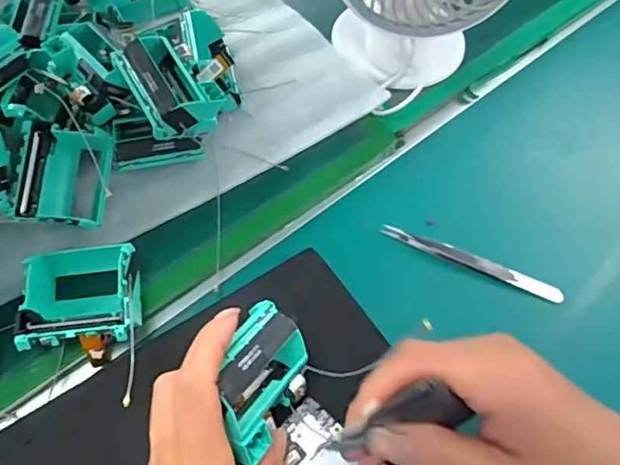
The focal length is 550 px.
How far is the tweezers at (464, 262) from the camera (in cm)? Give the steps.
Edges: (382, 227), (564, 299)
Actual size across the line of sight ≈ 14.0 cm
Apparent size = sqrt((564 - 382)^2 + (299 - 227)^2) = 196 px
Depth = focal length * actual size / apparent size = 550 * 14.0 / 196 = 39.3 cm
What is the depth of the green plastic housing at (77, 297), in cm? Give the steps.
Edges: (18, 308), (141, 308)
Actual size across the line of sight ≈ 7.8 cm
Apparent size = 141 - 18 = 123 px
Depth = focal length * actual size / apparent size = 550 * 7.8 / 123 = 34.9 cm
